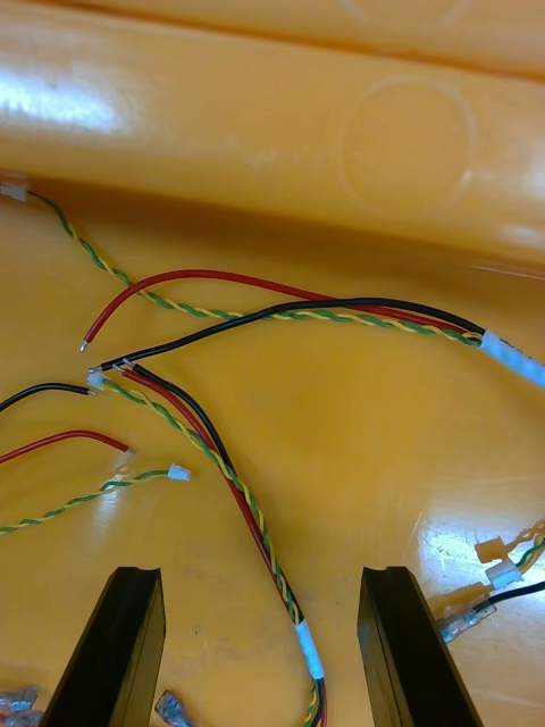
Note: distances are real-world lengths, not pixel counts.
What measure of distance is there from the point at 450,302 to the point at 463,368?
1.8cm

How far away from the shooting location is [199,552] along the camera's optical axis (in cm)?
14.0

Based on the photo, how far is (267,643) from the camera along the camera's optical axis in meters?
0.150

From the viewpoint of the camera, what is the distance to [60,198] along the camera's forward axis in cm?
10.9

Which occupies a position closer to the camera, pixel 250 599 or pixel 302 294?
pixel 302 294

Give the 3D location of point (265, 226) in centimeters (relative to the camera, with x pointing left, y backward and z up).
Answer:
(-0.1, -10.6, 3.2)

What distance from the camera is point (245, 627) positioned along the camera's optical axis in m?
0.148

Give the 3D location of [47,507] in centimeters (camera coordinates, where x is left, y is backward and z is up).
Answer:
(6.8, -14.0, -4.5)

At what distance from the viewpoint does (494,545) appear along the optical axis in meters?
0.128

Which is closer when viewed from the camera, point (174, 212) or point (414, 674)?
point (414, 674)

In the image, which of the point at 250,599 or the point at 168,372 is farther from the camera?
the point at 250,599

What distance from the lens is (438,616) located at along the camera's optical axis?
0.138 meters

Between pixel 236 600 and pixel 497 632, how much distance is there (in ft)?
0.270

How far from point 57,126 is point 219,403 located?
0.086 metres

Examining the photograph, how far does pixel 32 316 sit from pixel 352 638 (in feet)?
0.459

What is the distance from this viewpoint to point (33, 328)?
0.397ft

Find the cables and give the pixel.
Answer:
(243, 501)

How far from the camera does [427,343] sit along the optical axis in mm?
111
